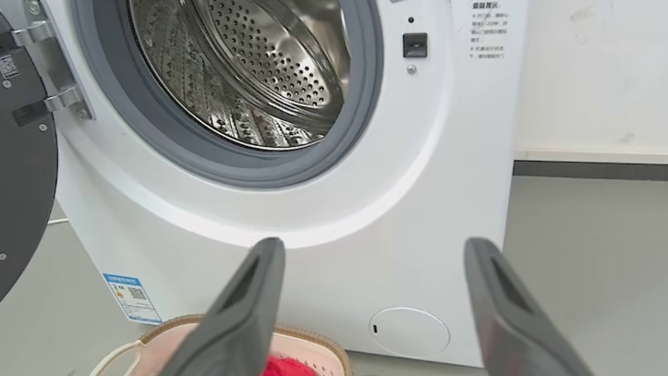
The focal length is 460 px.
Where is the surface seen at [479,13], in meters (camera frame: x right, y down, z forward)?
(0.120, -0.145, 0.380)

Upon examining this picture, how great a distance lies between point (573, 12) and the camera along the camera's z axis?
2.870 feet

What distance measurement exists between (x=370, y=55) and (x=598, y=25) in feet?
2.204

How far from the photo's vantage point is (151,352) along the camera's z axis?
1.971ft

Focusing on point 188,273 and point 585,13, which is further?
point 585,13

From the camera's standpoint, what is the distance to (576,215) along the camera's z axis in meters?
0.937

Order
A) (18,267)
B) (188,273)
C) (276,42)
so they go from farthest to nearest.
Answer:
(276,42)
(188,273)
(18,267)

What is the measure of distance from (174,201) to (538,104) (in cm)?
77.5

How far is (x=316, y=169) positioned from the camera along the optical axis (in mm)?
530

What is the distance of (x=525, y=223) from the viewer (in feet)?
3.087

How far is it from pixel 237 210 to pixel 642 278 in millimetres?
707

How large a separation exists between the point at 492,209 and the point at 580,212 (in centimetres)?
58.7

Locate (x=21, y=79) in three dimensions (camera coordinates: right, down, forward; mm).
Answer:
(-332, -115, 509)

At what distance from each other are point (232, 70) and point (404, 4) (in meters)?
0.555

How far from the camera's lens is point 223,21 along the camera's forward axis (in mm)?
867

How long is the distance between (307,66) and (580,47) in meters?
0.550

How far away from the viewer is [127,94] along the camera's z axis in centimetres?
55.7

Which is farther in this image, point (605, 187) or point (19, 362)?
point (605, 187)

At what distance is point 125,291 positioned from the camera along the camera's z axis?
29.32 inches

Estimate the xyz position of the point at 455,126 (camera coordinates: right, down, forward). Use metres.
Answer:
(0.117, -0.060, 0.438)

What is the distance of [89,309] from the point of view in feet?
2.908

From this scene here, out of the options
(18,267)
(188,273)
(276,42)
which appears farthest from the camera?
(276,42)

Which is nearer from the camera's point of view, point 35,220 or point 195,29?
point 35,220
